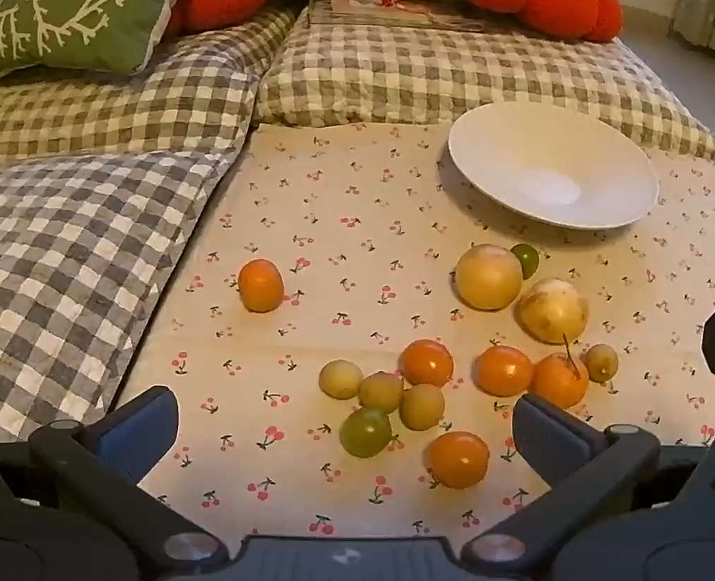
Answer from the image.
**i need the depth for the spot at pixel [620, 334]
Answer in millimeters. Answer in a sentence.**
Along the camera's viewing axis, the spot at pixel [620, 334] is 374 millimeters out.

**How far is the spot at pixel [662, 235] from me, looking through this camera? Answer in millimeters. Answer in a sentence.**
The camera sees the spot at pixel [662, 235] at a depth of 463 millimeters.

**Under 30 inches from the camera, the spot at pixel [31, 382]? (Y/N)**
Y

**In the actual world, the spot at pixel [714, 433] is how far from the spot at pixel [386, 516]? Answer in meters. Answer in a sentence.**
The estimated distance from the spot at pixel [386, 516] to the spot at pixel [714, 433] is 0.247 meters.

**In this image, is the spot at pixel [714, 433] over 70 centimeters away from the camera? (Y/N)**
N

